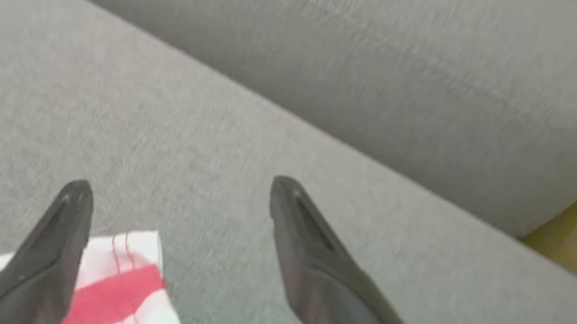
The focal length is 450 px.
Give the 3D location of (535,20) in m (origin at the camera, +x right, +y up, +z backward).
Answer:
(0.181, 0.107, -0.383)

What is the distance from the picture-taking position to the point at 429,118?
14.29 inches

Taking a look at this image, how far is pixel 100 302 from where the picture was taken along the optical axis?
14.0cm

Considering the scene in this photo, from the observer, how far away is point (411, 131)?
0.369m

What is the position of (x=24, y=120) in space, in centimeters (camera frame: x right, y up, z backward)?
(-12.1, 1.9, -18.5)

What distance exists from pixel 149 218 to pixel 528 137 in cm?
29.7

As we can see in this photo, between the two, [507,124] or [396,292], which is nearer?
[396,292]

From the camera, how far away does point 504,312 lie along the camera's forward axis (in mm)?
234

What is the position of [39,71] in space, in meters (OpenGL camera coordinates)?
(-0.123, 0.046, -0.202)

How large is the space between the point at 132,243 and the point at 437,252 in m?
0.149

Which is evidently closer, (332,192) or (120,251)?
(120,251)

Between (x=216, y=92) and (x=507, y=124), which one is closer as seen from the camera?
(x=216, y=92)

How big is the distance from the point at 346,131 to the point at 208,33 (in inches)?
5.27

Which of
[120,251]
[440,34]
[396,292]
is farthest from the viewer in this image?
[440,34]

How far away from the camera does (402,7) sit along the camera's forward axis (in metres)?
0.348

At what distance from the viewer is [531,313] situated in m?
0.241

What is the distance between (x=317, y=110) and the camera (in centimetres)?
37.0

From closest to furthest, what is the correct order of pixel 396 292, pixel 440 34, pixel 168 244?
pixel 168 244 < pixel 396 292 < pixel 440 34

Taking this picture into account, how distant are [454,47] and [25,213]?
1.009ft

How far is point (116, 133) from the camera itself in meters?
0.201

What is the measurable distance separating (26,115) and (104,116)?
37 mm

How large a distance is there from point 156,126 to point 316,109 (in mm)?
180

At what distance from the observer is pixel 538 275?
25.8 centimetres
